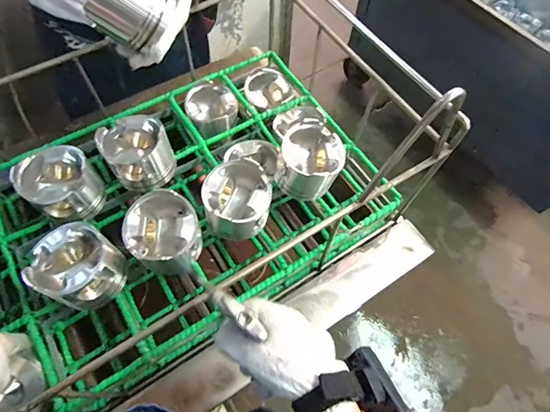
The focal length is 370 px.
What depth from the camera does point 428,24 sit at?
1.470 metres

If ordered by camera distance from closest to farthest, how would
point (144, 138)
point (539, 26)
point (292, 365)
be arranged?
point (292, 365) < point (144, 138) < point (539, 26)

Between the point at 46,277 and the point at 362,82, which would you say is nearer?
the point at 46,277

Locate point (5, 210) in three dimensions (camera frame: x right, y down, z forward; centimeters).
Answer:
(-55.7, 1.0, 77.2)

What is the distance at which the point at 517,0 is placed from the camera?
1.670m

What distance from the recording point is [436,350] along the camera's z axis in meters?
1.345

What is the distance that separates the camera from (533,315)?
145.7 cm

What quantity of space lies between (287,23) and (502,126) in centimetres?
96.4

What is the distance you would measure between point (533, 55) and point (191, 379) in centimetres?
151.1

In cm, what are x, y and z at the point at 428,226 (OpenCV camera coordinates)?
(63.5, 8.6, 154.7)

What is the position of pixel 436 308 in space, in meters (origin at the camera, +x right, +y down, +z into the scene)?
(0.617, 0.393, 1.429)

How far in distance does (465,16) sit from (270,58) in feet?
3.154

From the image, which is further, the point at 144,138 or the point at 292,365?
the point at 144,138

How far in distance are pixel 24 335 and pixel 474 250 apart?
1.507 meters

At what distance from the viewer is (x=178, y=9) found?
0.556 meters

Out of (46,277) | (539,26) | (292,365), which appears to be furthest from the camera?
(539,26)

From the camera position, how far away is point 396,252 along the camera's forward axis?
2.383 feet

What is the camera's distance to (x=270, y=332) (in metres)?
0.359

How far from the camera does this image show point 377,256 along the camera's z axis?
2.383 ft

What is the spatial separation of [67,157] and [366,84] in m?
1.458

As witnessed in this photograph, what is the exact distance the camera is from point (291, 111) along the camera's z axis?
0.810m

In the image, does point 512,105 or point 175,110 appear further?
point 512,105

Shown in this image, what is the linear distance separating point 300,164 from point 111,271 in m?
0.350
